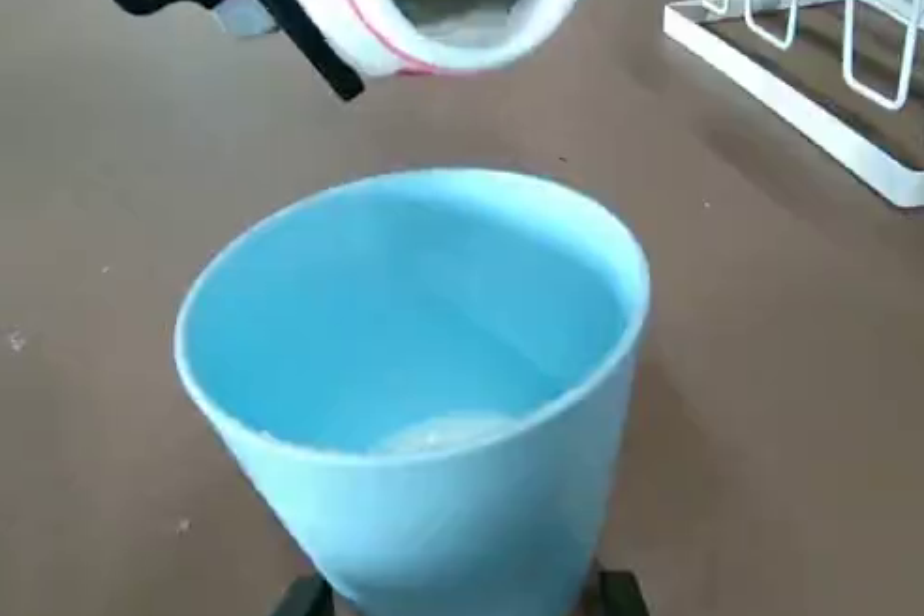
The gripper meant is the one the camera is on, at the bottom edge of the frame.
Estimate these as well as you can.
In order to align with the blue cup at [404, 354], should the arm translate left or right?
left
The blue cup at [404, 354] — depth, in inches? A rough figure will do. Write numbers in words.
six inches
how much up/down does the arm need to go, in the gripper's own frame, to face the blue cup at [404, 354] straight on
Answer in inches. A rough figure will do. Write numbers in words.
up two inches
